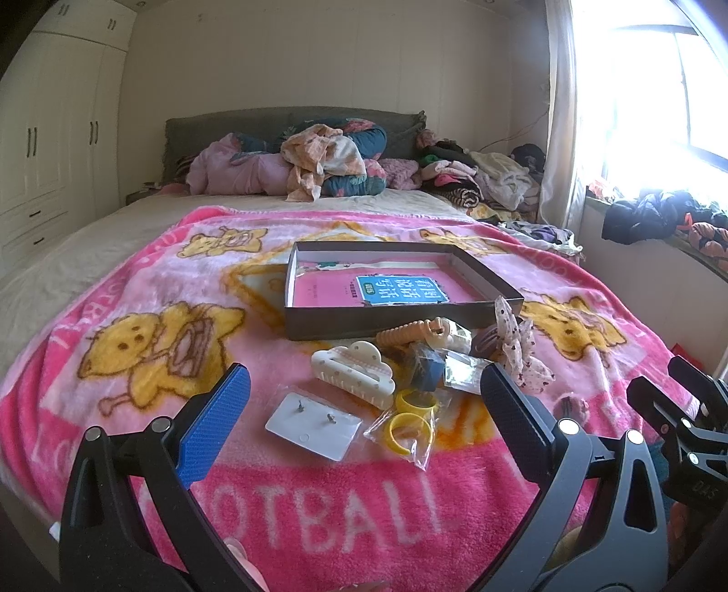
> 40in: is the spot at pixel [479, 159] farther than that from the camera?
yes
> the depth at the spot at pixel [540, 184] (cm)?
About 163.0cm.
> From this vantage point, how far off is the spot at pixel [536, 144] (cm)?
Roughly 173.0cm from the viewpoint.
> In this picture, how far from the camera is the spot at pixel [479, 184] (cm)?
167.4cm.
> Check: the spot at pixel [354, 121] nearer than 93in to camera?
yes
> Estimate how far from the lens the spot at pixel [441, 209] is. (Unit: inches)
The camera is 45.9in from the spot at pixel [441, 209].
